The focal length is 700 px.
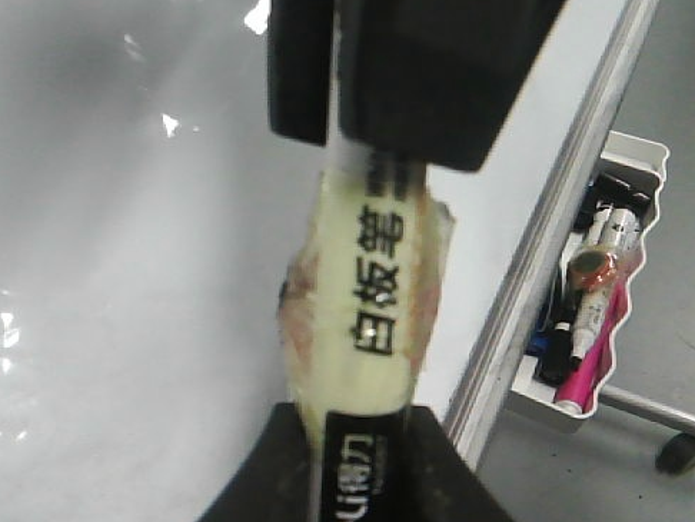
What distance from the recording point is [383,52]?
0.091m

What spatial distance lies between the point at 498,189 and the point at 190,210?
0.137 m

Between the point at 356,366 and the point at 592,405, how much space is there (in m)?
0.336

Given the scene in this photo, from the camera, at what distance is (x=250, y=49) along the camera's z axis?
21.3 centimetres

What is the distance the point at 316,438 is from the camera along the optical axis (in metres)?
0.106

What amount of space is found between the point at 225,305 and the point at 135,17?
0.081 m

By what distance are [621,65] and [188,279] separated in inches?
9.78

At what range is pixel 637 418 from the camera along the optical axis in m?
1.182

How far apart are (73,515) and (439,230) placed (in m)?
0.110

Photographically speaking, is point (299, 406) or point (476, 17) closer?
point (476, 17)

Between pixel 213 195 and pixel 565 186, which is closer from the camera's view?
pixel 213 195

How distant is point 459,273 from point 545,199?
61 mm

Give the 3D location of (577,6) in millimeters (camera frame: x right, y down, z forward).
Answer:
(111, -123, 343)

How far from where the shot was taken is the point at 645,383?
1.214 m

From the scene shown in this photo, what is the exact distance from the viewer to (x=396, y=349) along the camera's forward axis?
10.5 centimetres

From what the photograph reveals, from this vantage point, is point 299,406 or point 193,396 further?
point 193,396

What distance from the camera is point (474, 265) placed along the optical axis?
0.265 metres

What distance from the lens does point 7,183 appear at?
6.53 inches

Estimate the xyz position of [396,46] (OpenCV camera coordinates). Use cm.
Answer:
(0.6, -2.8, 9.1)

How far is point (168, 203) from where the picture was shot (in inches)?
7.42

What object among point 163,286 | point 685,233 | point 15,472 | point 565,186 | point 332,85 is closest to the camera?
point 332,85

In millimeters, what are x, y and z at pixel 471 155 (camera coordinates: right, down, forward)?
(18, -15, 100)

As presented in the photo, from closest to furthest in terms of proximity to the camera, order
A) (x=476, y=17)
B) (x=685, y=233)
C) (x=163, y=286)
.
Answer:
(x=476, y=17)
(x=163, y=286)
(x=685, y=233)
